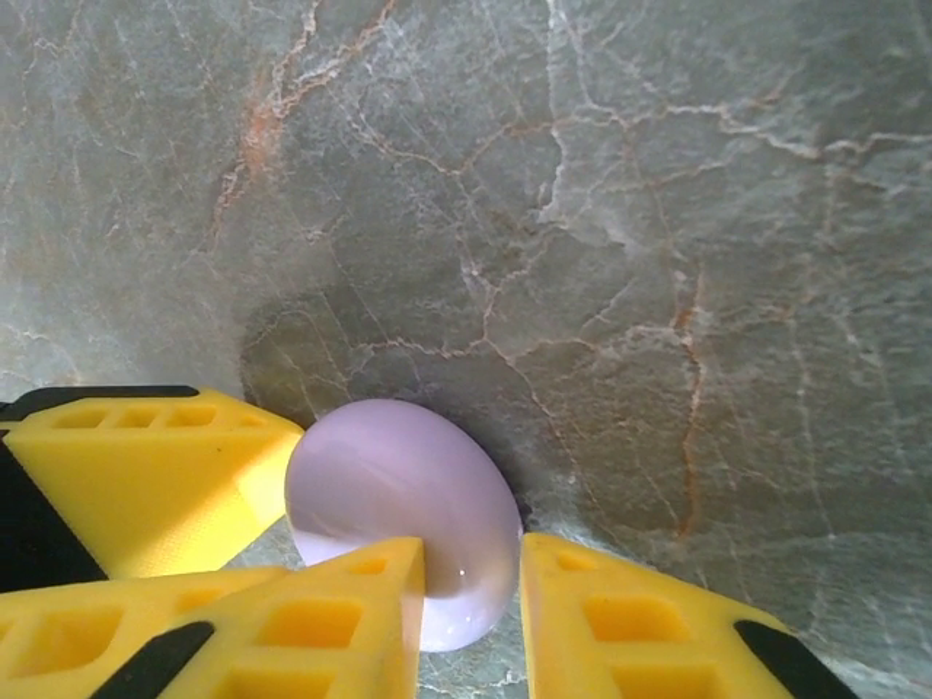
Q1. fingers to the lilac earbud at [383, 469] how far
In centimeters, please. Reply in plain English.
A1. Measured at the fingertips, my distance to the lilac earbud at [383, 469] is 2.1 cm.

